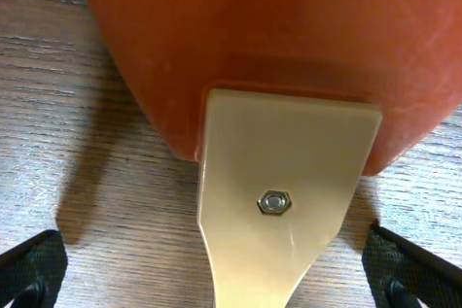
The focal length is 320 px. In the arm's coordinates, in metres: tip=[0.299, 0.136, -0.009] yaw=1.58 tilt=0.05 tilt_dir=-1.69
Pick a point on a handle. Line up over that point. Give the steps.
Handle: pixel (279, 212)
Going straight down, the gripper lands at: (213, 245)
Gap right in the picture ≈ 0.016 m
Gap up in the picture ≈ 0.025 m
Picture right, in the arm's axes = (cos(yaw), sin(yaw)) = (cos(1.58), sin(1.58)) = (-0.009, 1.000)
Picture up, in the arm's axes = (-sin(yaw), cos(yaw)) = (-1.000, -0.009)
Move = gap right × picture right + gap up × picture up = 0.016 × (-0.009, 1.000) + 0.025 × (-1.000, -0.009) = (-0.025, 0.016) m
Goal = tip + move = (0.299, 0.136) + (-0.025, 0.016) = (0.274, 0.152) m
Length of the move = √((-0.025)² + 0.016²) = 0.030 m
Lined up before the move (within 0.02 m)? 0.030 ≥ 0.02, so no
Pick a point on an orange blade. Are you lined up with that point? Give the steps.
Orange blade: pixel (294, 26)
Going straight down, the gripper lands at: (213, 245)
Gap right in the picture ≈ 0.016 m
Gap up in the picture ≈ 0.065 m
Picture right, in the arm's axes = (cos(yaw), sin(yaw)) = (cos(1.58), sin(1.58)) = (-0.009, 1.000)
Picture up, in the arm's axes = (-sin(yaw), cos(yaw)) = (-1.000, -0.009)
Move = gap right × picture right + gap up × picture up = 0.016 × (-0.009, 1.000) + 0.065 × (-1.000, -0.009) = (-0.065, 0.015) m
Goal = tip + move = (0.299, 0.136) + (-0.065, 0.015) = (0.234, 0.151) m
Length of the move = √((-0.065)² + 0.015²) = 0.067 m
Lined up (within 0.02 m)? 0.067 ≥ 0.02, so no
